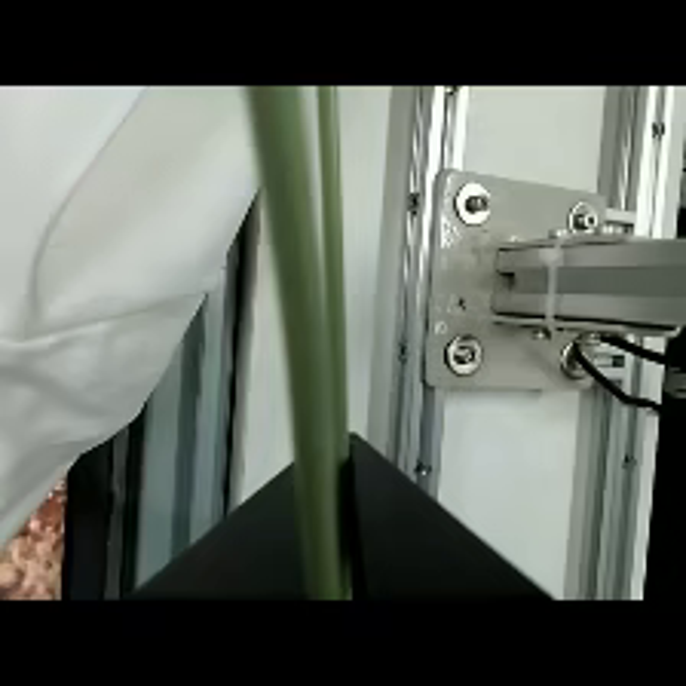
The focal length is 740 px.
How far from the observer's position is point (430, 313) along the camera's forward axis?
0.336m

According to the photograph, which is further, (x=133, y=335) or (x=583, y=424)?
(x=583, y=424)

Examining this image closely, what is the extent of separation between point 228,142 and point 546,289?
144mm

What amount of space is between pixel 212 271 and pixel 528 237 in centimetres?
15.4

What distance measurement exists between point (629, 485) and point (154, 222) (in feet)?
0.978

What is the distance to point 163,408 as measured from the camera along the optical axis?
0.314 m

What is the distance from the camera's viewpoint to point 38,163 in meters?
0.267

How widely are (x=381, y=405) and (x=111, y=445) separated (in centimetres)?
12.5

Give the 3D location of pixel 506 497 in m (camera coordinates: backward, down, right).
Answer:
(-0.387, 0.075, 0.098)

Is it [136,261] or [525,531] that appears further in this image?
[525,531]

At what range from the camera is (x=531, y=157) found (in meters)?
0.365

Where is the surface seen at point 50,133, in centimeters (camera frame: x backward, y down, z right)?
(-26.9, -8.1, -9.8)

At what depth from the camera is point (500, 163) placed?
356 millimetres

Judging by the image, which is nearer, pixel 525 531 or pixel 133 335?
pixel 133 335

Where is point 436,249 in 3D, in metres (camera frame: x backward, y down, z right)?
(-0.333, -0.047, 0.053)

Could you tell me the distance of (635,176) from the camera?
15.50 inches

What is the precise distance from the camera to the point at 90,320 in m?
0.267

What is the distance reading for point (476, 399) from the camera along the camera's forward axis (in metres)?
0.369

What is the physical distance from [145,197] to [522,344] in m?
0.190

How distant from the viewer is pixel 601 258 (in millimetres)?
285

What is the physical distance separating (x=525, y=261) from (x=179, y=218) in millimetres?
149
